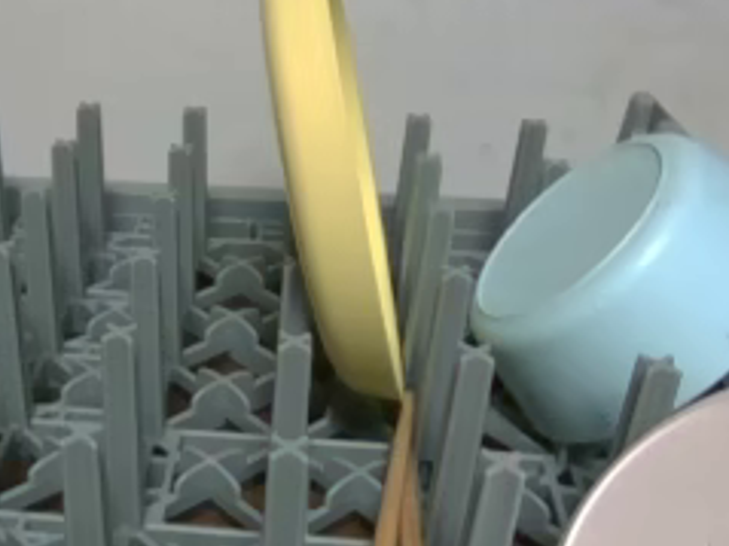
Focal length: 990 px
Work out how far the spot at pixel column 395, row 99 is from the camera's viewpoint. 0.594 metres.
Does the spot at pixel column 41, row 425 lie beyond 0.5 metres of the camera? No.
Farther one, the spot at pixel column 550, row 205 or the spot at pixel column 111, row 47? The spot at pixel column 111, row 47.
Is the spot at pixel column 4, row 236 nearer to the camera than the spot at pixel column 663, row 382, or the other way round? The spot at pixel column 663, row 382.
0.96 metres — is the spot at pixel column 617, row 53 closer than that to the camera? Yes.
how far is it the spot at pixel column 617, row 53 to the spot at pixel column 41, row 425 0.375 metres.
